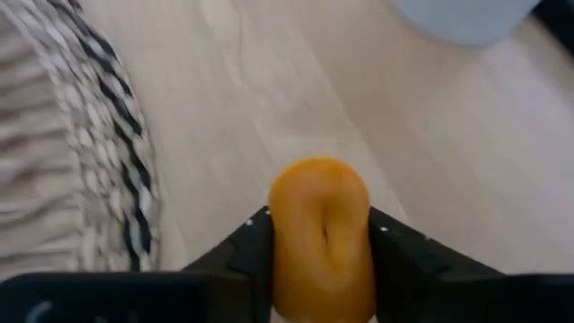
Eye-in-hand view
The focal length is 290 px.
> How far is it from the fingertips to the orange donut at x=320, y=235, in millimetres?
That's about 23 millimetres.
